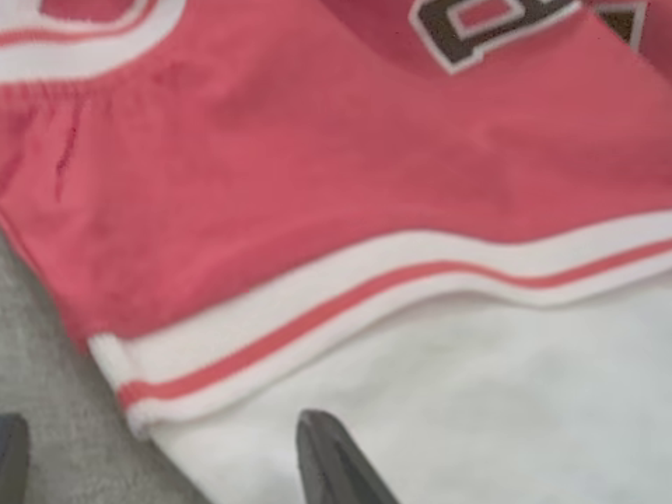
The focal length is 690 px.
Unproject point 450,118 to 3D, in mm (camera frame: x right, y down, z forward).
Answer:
(27, -32, 189)

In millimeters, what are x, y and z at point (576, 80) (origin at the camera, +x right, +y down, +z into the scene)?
(62, -44, 213)

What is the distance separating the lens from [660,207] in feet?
0.627

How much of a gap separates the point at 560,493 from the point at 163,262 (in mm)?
84

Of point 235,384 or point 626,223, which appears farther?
point 626,223

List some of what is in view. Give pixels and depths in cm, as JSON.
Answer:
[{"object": "garment", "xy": [382, 140], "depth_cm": 17.2}]

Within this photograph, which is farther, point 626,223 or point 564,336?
point 626,223

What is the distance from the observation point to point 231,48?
167 mm

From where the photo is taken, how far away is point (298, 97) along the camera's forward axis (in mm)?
168

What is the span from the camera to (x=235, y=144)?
0.155 m

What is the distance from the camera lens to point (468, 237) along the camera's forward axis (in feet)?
0.539

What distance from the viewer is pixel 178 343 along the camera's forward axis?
117 mm

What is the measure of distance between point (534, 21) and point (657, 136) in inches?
1.78

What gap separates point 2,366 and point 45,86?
65mm

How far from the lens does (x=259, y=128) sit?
16.1cm

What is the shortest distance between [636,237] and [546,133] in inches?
1.38

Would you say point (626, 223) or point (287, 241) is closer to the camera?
point (287, 241)

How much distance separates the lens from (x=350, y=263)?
14.3 cm
